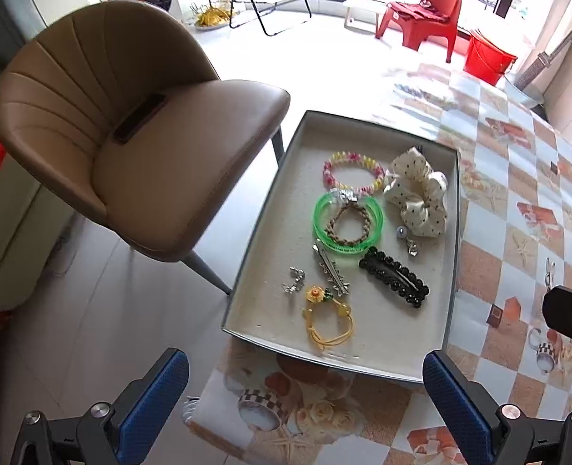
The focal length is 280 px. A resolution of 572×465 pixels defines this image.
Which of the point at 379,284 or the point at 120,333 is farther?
the point at 120,333

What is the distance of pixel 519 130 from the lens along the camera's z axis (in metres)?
0.368

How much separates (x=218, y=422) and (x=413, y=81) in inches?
23.22

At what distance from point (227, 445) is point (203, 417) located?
3.9cm

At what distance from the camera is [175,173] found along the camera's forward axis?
52.1 cm

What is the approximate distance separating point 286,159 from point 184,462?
0.946 m

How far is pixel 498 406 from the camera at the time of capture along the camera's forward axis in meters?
0.056

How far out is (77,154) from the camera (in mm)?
535

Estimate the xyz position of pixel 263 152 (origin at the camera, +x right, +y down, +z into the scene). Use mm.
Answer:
(-91, -321, 1087)

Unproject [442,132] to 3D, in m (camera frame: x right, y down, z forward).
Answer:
(0.238, -0.164, 0.370)

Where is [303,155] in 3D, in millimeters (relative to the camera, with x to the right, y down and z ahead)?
(22, -100, 355)

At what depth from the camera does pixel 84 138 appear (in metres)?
0.562

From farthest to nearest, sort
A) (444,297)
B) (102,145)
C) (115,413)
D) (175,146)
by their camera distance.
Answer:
(102,145), (175,146), (444,297), (115,413)

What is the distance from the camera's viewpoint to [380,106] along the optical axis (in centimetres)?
39.6

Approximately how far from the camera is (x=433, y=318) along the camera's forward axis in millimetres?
257

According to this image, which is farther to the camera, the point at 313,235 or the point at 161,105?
the point at 161,105

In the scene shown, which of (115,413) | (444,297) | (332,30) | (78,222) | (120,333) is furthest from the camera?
(332,30)

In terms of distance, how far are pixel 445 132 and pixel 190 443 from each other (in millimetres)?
1048

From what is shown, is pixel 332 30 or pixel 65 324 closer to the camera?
pixel 65 324

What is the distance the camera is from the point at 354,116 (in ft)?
1.264

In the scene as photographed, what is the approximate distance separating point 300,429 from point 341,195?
0.253 metres

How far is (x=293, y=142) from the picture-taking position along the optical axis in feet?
1.094

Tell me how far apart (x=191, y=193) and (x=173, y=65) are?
0.408m
